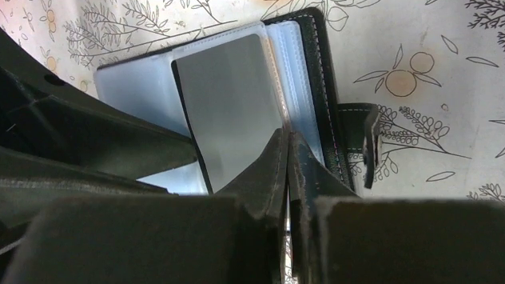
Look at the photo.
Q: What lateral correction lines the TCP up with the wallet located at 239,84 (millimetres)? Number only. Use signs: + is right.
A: -23
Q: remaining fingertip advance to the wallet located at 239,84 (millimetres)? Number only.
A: 24
